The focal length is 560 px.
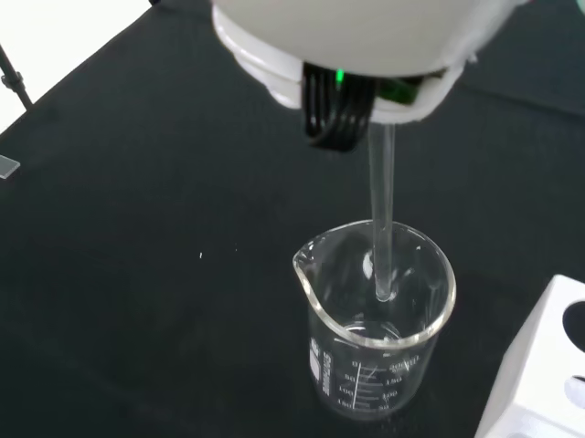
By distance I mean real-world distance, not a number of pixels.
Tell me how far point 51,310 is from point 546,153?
369 millimetres

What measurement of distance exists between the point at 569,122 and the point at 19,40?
1.09 meters

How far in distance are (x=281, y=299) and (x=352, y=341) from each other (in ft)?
0.42

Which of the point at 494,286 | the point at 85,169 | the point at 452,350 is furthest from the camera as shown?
the point at 85,169

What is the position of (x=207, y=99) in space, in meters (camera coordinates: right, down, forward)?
(-0.075, -0.104, 0.485)

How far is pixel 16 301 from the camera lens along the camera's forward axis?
0.36 m

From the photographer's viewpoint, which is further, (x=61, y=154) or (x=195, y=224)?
(x=61, y=154)

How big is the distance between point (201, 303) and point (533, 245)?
0.730 ft

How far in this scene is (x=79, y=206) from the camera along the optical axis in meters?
0.41

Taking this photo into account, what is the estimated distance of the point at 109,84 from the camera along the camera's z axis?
0.50m

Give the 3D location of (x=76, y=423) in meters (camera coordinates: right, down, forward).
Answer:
(-0.121, 0.113, 0.312)

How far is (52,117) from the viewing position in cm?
47.7

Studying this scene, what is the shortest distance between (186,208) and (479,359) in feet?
0.73

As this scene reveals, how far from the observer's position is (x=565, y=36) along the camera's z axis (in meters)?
0.52

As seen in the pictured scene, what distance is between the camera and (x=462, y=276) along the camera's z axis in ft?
1.19

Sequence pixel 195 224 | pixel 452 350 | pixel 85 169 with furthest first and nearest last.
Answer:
1. pixel 85 169
2. pixel 195 224
3. pixel 452 350

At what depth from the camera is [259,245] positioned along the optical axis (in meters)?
0.38

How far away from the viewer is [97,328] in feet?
1.14

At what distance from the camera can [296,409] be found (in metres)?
0.31

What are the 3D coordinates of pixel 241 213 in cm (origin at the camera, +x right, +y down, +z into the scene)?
(-3.8, -0.4, 40.3)

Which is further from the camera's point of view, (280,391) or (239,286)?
(239,286)

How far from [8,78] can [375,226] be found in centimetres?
97.7

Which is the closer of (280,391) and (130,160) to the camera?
(280,391)
